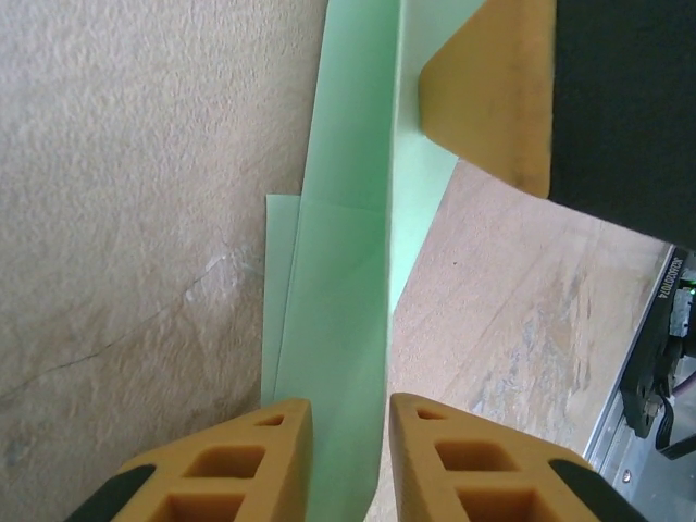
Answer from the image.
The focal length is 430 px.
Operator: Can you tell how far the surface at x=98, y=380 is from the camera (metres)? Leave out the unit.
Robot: 0.070
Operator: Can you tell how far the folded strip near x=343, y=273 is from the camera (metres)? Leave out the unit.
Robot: 0.099
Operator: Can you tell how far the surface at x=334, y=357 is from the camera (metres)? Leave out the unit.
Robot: 0.100
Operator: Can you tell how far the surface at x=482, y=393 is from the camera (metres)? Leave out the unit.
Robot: 0.157
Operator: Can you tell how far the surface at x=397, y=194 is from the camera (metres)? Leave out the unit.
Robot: 0.109
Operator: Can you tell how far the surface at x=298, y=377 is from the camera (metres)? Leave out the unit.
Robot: 0.096
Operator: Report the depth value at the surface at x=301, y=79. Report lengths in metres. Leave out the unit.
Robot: 0.090
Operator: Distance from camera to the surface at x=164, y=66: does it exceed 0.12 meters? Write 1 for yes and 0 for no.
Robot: 0
